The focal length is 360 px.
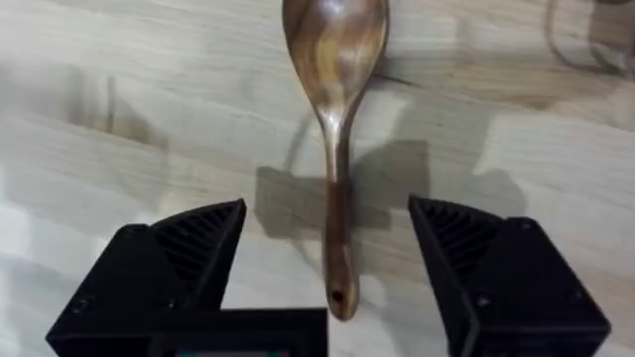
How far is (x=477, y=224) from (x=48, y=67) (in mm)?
342

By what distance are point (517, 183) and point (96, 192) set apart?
0.33 metres

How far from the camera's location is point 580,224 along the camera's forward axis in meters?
0.24

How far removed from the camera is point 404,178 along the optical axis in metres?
0.26

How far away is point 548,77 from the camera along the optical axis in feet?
0.76

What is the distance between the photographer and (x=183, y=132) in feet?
0.93

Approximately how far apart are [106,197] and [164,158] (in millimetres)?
67

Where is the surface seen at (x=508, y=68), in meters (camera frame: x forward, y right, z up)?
(0.234, 0.120, 0.068)

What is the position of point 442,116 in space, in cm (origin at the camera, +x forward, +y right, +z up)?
(24.6, 8.1, 3.9)

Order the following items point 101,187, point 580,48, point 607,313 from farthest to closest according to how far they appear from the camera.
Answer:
point 101,187, point 607,313, point 580,48

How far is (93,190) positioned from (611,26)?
0.39m

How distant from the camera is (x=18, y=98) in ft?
1.01

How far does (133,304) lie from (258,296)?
0.18 metres

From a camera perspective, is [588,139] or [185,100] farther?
[185,100]

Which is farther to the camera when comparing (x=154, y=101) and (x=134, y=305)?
(x=154, y=101)

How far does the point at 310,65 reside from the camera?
0.24 m

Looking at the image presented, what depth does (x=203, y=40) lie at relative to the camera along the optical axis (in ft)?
0.88

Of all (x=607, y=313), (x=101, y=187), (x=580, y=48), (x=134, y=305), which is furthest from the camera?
(x=101, y=187)

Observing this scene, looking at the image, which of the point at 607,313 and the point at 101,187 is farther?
the point at 101,187

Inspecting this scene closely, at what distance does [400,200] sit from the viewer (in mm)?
260

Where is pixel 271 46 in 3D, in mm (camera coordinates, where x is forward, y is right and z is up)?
(260, -36, 91)

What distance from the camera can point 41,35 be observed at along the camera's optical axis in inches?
11.58

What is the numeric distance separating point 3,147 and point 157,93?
0.16m
